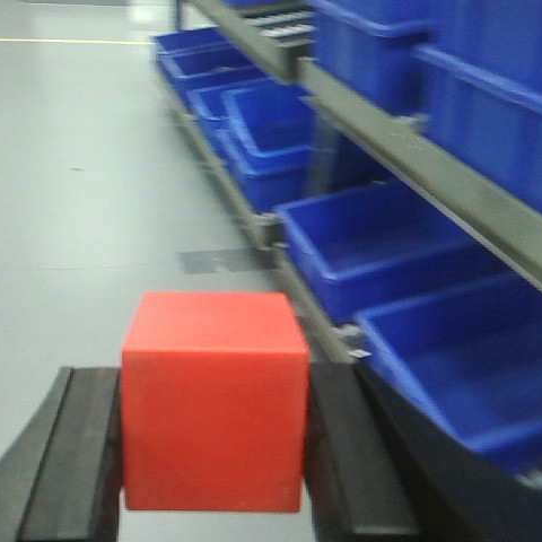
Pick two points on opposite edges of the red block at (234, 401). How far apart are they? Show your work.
Physical size ~ 3.6 cm
Edges: (120, 400), (306, 403)
Apparent size = sqrt((306 - 120)**2 + (403 - 400)**2) = 186 px
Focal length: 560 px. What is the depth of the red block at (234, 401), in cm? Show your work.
Distance from the camera = focal length * physical size / apparent size = 560 * 3.6 / 186 = 10.8 cm
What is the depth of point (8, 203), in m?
2.130
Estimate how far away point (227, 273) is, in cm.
185.0
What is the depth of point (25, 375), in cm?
141.9
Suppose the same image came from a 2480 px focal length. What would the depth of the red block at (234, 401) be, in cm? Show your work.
Distance from the camera = focal length * physical size / apparent size = 2480 * 3.6 / 186 = 48.0 cm
